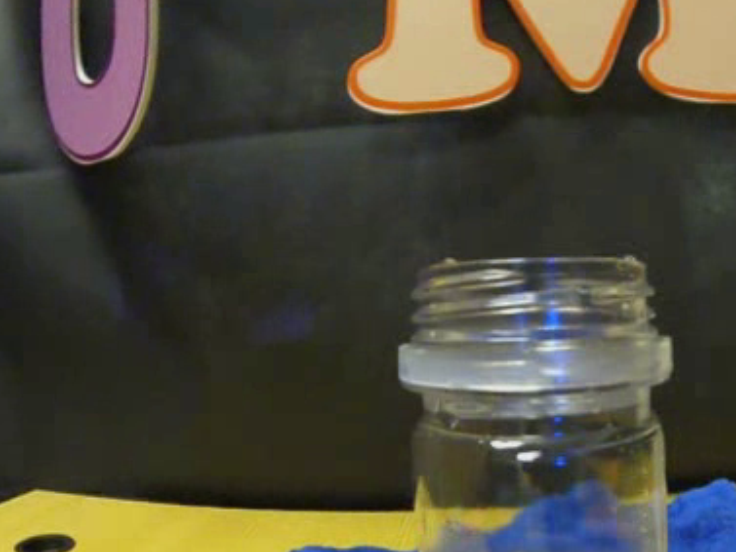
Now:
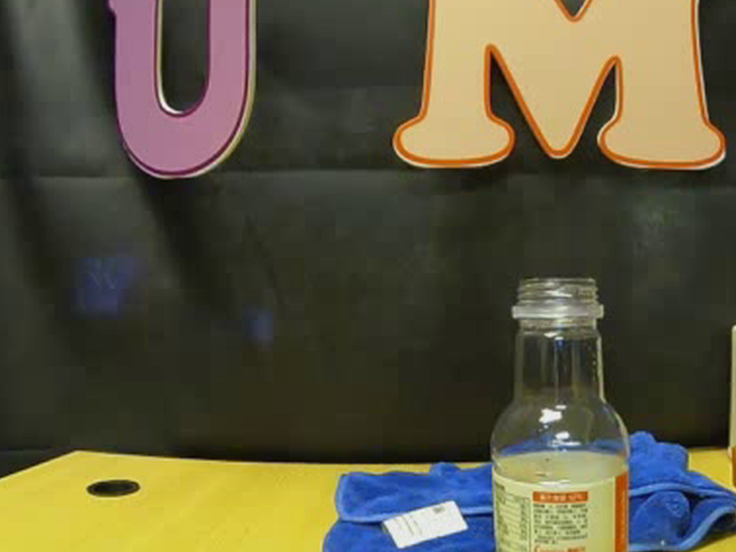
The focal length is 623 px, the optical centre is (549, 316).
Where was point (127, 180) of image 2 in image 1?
[58, 173]
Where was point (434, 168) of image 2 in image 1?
[409, 116]
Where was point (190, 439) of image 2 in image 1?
[147, 480]
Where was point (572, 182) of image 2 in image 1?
[606, 126]
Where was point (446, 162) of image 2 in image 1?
[425, 106]
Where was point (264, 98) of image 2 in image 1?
[184, 46]
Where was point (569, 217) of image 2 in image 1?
[603, 173]
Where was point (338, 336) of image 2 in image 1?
[302, 352]
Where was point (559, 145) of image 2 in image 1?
[584, 74]
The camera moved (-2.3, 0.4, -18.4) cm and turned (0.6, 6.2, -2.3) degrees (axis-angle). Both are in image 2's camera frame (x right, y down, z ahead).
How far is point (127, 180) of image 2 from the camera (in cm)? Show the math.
Match in image 1: (58, 173)
Lens distortion: too large to triangulate
Depth by eye ≈ 55.8 cm
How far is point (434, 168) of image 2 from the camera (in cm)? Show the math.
Match in image 1: (409, 116)
Lens distortion: too large to triangulate
Depth by eye ≈ 59.2 cm
